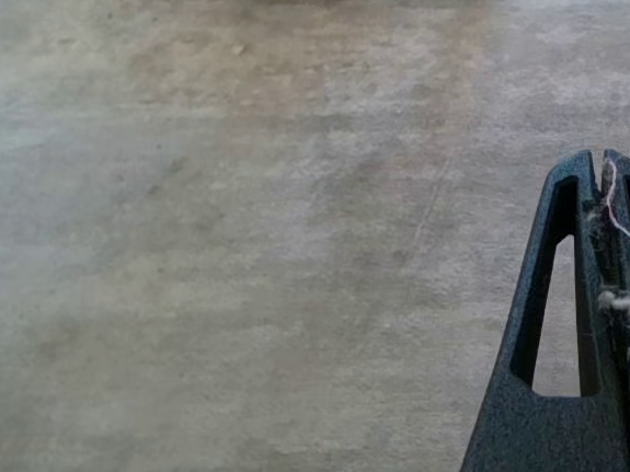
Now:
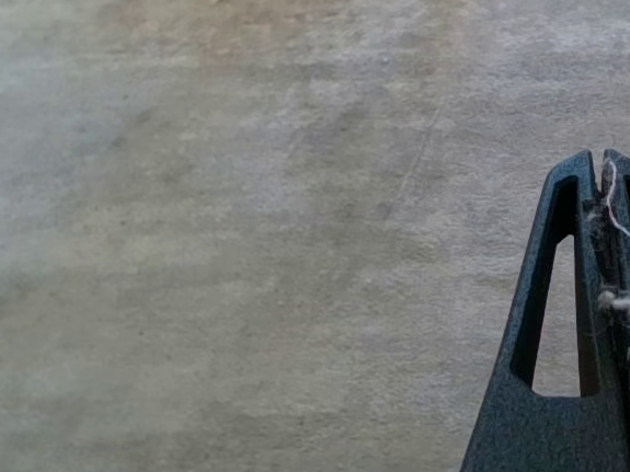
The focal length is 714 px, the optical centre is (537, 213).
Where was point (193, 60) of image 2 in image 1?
[219, 111]
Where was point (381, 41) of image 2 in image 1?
[395, 92]
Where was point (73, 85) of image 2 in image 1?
[109, 136]
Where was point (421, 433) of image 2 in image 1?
[437, 468]
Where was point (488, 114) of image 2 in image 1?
[494, 165]
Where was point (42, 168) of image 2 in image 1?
[83, 216]
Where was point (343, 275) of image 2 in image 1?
[364, 320]
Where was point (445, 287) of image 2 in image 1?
[457, 332]
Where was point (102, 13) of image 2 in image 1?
[133, 64]
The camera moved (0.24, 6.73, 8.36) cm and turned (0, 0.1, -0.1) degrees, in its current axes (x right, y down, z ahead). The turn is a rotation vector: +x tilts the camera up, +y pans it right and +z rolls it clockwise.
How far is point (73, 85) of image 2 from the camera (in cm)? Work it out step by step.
Match in image 1: (109, 136)
Lens distortion: small
With the camera's turn undone = (109, 136) rotated by (0, -0.1, 0.1) degrees = (107, 135)
Parallax in y = 135 - 85 = 50 px
Pixels from centre = 135 - 213 = -78 px
Depth = (focal length * move down - pixels from centre * move ahead) / parallax = (714 * 6.73 - (-78) * 8.36) / 50 = (4805.22 - (-652.08)) / 50 = 5457.3 / 50 = 109.1 cm
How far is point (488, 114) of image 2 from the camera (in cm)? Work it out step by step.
Match in image 1: (494, 165)
Lens distortion: small
With the camera's turn undone = (494, 165) rotated by (0, -0.1, 0.1) degrees = (493, 165)
Parallax in y = 165 - 114 = 51 px
Pixels from centre = 165 - 213 = -48 px
Depth = (focal length * move down - pixels from centre * move ahead) / parallax = (714 * 6.73 - (-48) * 8.36) / 51 = (4805.22 - (-401.28)) / 51 = 5206.5 / 51 = 102.1 cm
